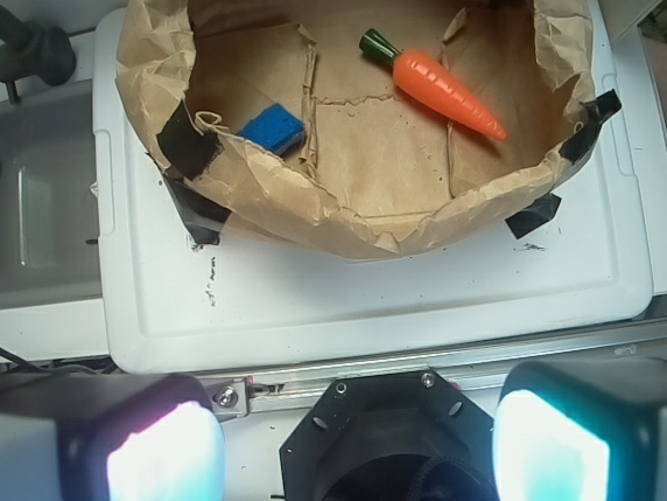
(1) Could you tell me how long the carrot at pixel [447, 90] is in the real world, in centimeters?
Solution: Maybe 12.9 cm.
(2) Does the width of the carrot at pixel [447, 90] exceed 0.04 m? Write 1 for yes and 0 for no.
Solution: 0
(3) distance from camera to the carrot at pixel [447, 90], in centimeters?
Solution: Looks like 26.3 cm.
